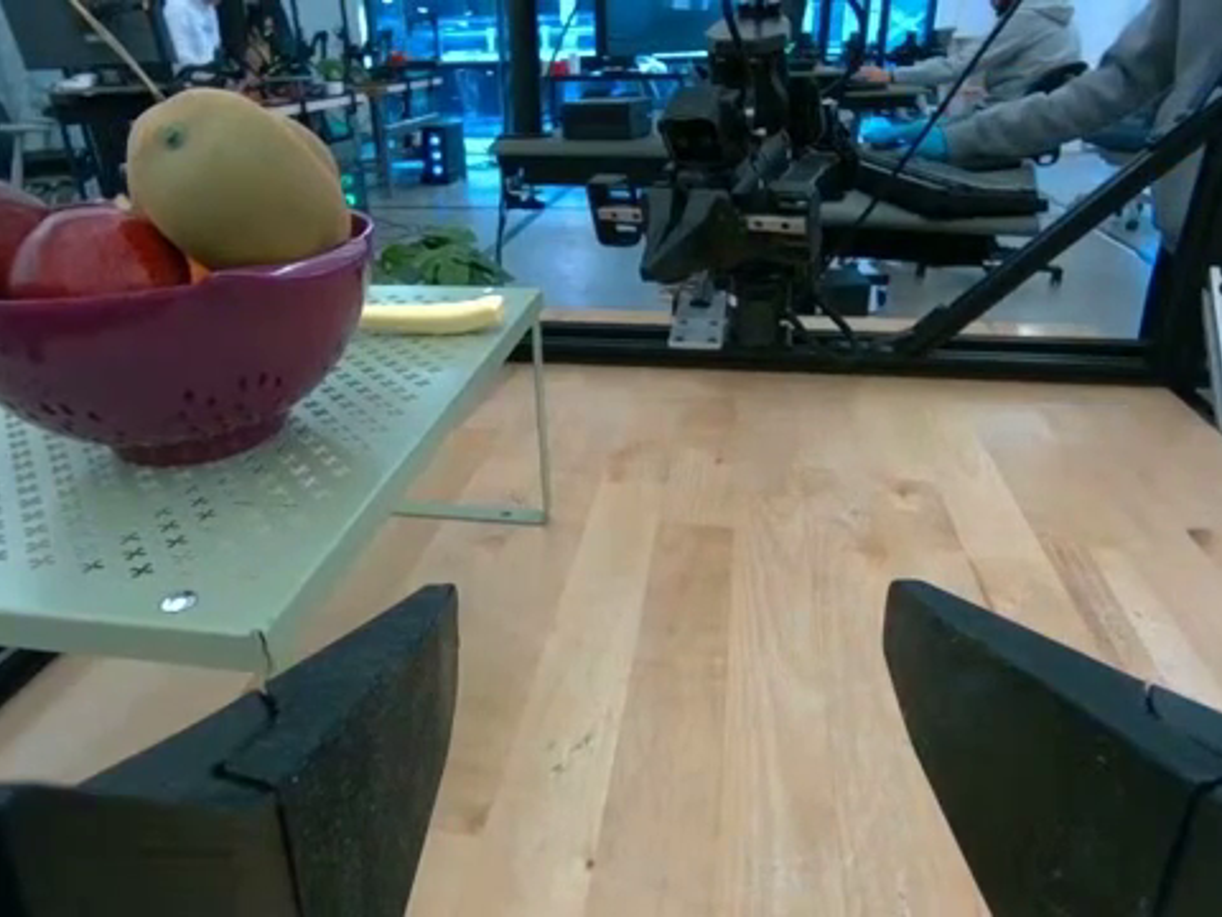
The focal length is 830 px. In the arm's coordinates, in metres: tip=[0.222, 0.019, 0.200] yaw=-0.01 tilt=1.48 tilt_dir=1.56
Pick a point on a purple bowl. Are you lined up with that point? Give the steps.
Purple bowl: at (169, 370)
Where the gripper would land, going straight down: below the image
Gap right in the image ≈ -0.134 m
Gap up in the image ≈ 0.138 m
Image right, in the arm's axes = (cos(yaw), sin(yaw)) = (cos(-0.01), sin(-0.01)) = (1.000, -0.010)
Image up, in the arm's axes = (-sin(yaw), cos(yaw)) = (0.010, 1.000)
Move = gap right × image right + gap up × image up = -0.134 × (1.000, -0.010) + 0.138 × (0.010, 1.000) = (-0.133, 0.139) m
Target = tip + move = (0.222, 0.019) + (-0.133, 0.139) = (0.089, 0.158) m
Length of the move = √((-0.133)² + 0.139²) = 0.192 m
Lined up (within 0.02 m)? 0.192 ≥ 0.02, so no
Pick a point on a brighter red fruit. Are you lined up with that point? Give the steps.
Brighter red fruit: at (95, 253)
Where the gripper would land, going straight down: below the image
Gap right in the image ≈ -0.148 m
Gap up in the image ≈ 0.141 m
Image right, in the arm's axes = (cos(yaw), sin(yaw)) = (cos(-0.01), sin(-0.01)) = (1.000, -0.010)
Image up, in the arm's axes = (-sin(yaw), cos(yaw)) = (0.010, 1.000)
Move = gap right × image right + gap up × image up = -0.148 × (1.000, -0.010) + 0.141 × (0.010, 1.000) = (-0.147, 0.142) m
Target = tip + move = (0.222, 0.019) + (-0.147, 0.142) = (0.075, 0.161) m
Length of the move = √((-0.147)² + 0.142²) = 0.204 m
Lined up (within 0.02 m)? 0.204 ≥ 0.02, so no
